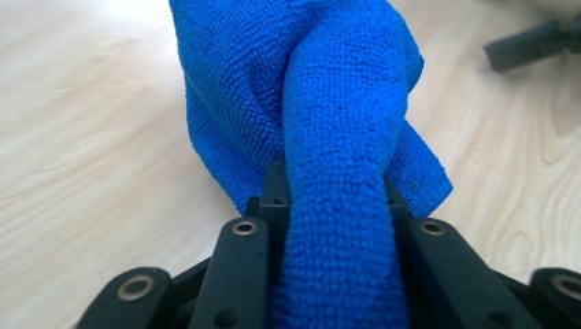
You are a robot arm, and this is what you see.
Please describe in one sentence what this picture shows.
A black gripper holds a textured blue cloth above a light wood-grain surface, with part of a dark object visible at the upper right.

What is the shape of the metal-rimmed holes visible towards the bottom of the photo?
Round

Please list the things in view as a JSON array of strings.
["blue cloth", "black gripper", "light wood-grain surface", "dark object at the upper right"]

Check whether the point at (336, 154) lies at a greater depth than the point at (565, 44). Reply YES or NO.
NO

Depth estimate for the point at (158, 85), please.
Approximately 7.8 inches

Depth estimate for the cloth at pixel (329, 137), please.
Approximately 3.1 inches

